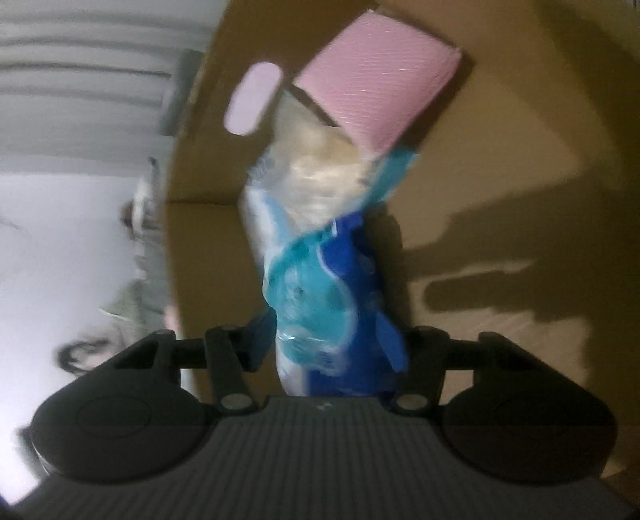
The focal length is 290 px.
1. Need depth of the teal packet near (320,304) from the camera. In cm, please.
16.0 cm
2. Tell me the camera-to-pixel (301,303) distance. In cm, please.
16.7 cm
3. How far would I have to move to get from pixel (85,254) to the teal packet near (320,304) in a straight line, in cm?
318.5 cm
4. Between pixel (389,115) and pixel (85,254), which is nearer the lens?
pixel (389,115)
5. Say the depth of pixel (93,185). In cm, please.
224.6 cm
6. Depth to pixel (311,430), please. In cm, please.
4.9 cm
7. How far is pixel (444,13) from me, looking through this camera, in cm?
12.6 cm
